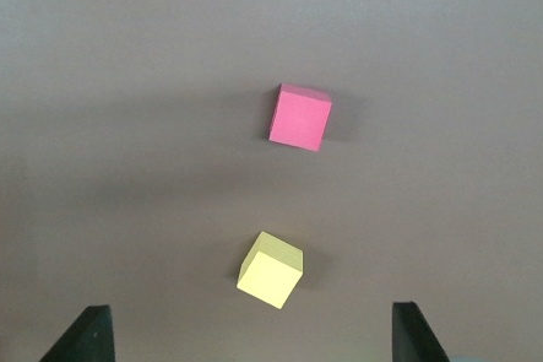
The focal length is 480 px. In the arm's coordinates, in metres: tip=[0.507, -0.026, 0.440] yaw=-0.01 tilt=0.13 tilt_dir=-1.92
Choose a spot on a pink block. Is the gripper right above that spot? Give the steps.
Pink block: at (302, 112)
Spot straight below the gripper: (286, 110)
Gap right in the picture ~ 0.018 m
Gap up in the picture ~ -0.003 m
Picture right, in the arm's axes = (cos(yaw), sin(yaw)) = (cos(-0.01), sin(-0.01)) = (1.000, -0.010)
Picture up, in the arm's axes = (-sin(yaw), cos(yaw)) = (0.010, 1.000)
Move = gap right * picture right + gap up * picture up = 0.018 * (1.000, -0.010) + (-0.003) * (0.010, 1.000) = (0.018, -0.003) m
New position = tip + move = (0.507, -0.026) + (0.018, -0.003) = (0.525, -0.029) m
Distance to move = sqrt(0.018**2 + (-0.003)**2) = 0.018 m
Lined up (within 0.02 m)? 0.018 < 0.02, so yes
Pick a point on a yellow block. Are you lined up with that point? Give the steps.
Yellow block: at (272, 268)
Spot straight below the gripper: (286, 110)
Gap right in the picture ~ -0.019 m
Gap up in the picture ~ -0.198 m
Picture right, in the arm's axes = (cos(yaw), sin(yaw)) = (cos(-0.01), sin(-0.01)) = (1.000, -0.010)
Picture up, in the arm's axes = (-sin(yaw), cos(yaw)) = (0.010, 1.000)
Move = gap right * picture right + gap up * picture up = -0.019 * (1.000, -0.010) + (-0.198) * (0.010, 1.000) = (-0.021, -0.198) m
New position = tip + move = (0.507, -0.026) + (-0.021, -0.198) = (0.486, -0.224) m
Distance to move = sqrt((-0.021)**2 + (-0.198)**2) = 0.199 m
Lined up (within 0.02 m)? 0.199 >= 0.02, so no
